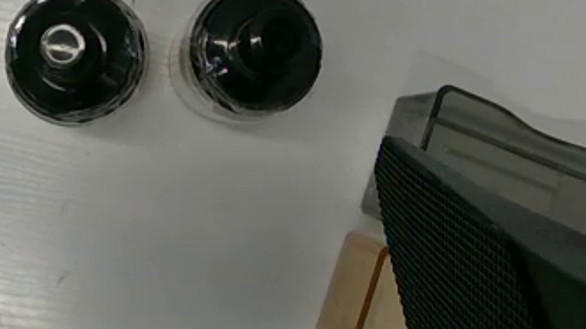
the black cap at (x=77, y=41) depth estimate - 269 mm
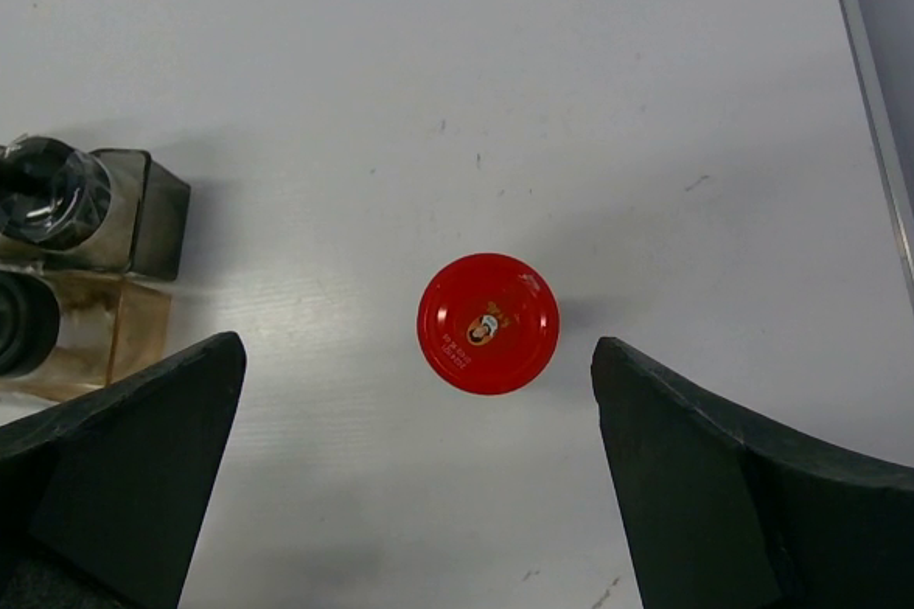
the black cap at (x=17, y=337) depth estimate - 322 mm
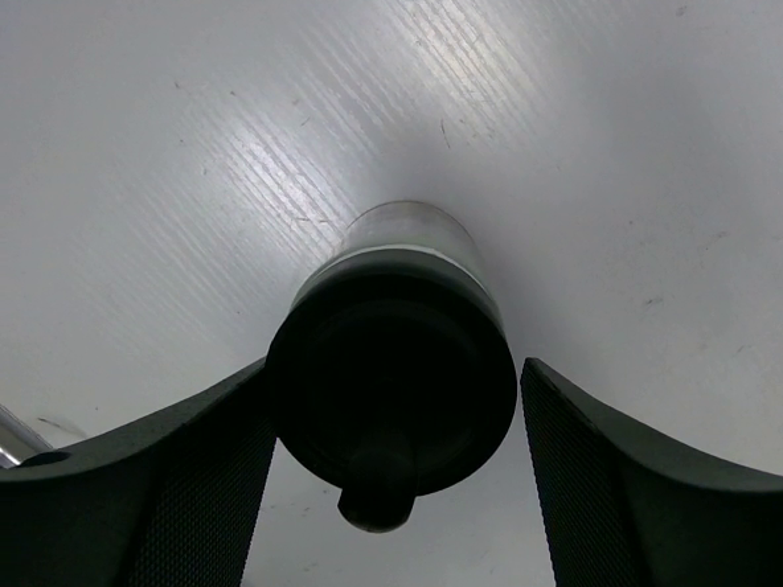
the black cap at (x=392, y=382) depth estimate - 113 mm
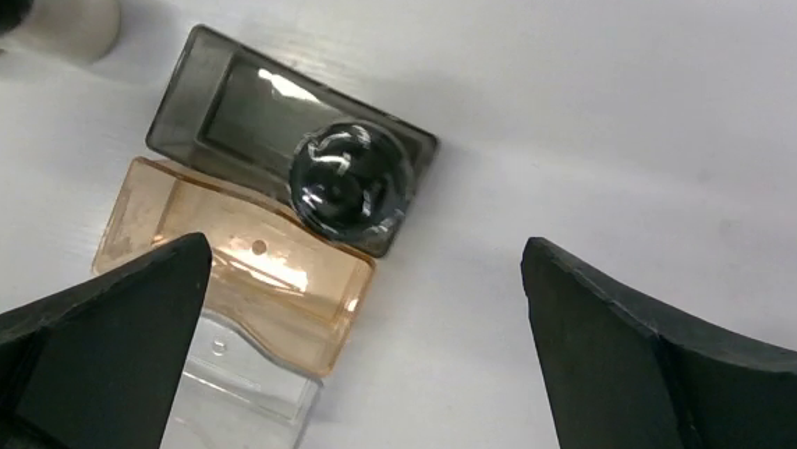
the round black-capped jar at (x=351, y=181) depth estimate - 269 mm
